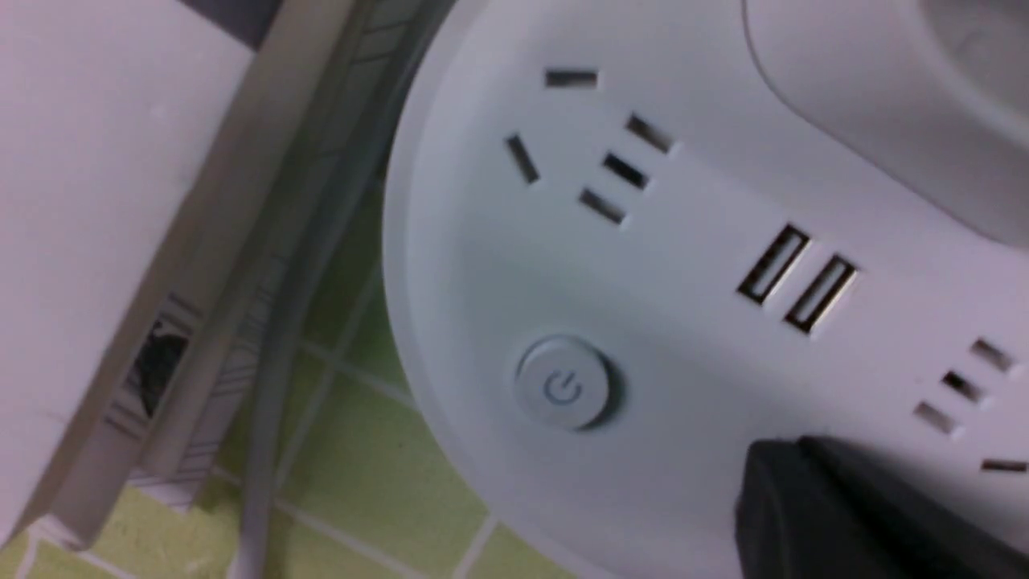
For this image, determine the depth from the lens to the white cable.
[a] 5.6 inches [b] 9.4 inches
[a] 5.6 inches
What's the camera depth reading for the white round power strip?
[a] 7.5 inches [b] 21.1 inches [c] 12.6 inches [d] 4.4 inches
[d] 4.4 inches
